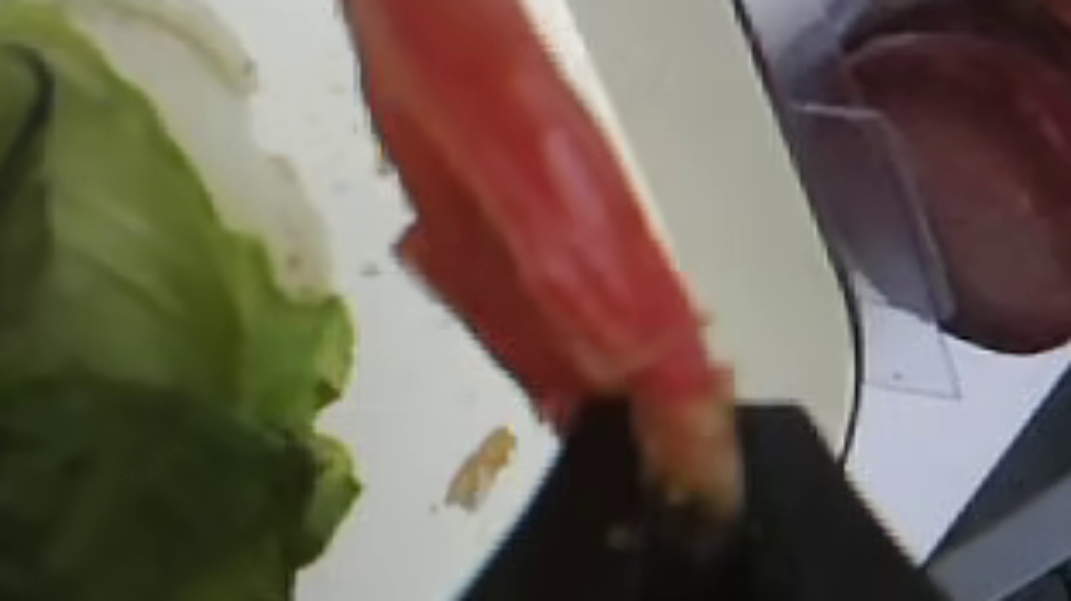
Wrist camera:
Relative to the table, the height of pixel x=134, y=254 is 3.1 centimeters.
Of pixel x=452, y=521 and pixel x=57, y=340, pixel x=57, y=340 is higher.
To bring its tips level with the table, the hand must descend 10.1 centimeters.
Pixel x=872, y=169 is 2.6 centimeters above the table.
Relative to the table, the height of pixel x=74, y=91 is 3.3 centimeters.
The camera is 18.1 centimeters above the table.
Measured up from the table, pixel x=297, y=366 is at 2.7 centimeters.
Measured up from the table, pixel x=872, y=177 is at 2.6 centimeters.
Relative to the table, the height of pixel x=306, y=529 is 3.7 centimeters.
